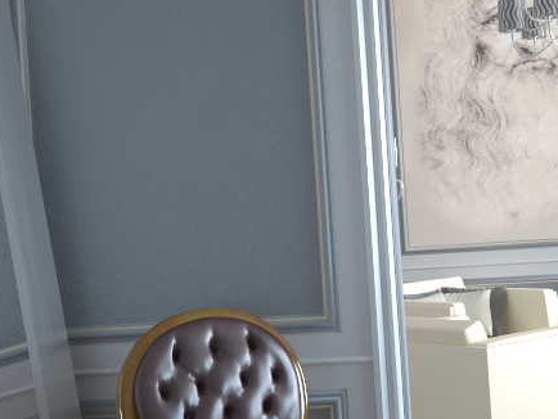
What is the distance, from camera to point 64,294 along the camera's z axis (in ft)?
9.92

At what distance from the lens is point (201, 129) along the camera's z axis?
297cm

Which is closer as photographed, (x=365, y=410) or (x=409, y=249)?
(x=365, y=410)

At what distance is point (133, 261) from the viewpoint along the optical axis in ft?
9.83

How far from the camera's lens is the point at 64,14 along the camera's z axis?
9.89 feet

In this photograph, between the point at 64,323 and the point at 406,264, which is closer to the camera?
the point at 64,323

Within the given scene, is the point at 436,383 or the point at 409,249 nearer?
the point at 436,383

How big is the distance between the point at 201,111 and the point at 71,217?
1.46 feet

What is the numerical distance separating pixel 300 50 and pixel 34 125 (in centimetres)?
73

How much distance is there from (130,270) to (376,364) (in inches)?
27.0

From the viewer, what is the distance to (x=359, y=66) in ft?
9.54

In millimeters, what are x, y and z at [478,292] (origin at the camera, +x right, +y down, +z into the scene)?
(1041, 431, 5925)

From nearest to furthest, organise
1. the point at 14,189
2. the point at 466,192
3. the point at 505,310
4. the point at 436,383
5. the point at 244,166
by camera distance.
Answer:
the point at 14,189
the point at 244,166
the point at 436,383
the point at 505,310
the point at 466,192

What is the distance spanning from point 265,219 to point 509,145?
3.77 metres

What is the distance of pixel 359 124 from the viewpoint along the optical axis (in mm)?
2911

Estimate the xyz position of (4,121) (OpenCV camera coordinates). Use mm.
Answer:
(-663, -213, 2766)

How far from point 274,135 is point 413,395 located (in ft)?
5.14

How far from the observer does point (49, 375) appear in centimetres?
276

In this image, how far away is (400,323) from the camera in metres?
3.00

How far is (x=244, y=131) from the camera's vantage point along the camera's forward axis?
116 inches

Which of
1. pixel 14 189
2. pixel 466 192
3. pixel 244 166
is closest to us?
pixel 14 189

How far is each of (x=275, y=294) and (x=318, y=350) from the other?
0.18 metres

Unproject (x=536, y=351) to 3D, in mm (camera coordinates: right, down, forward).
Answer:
(913, 503, 4027)
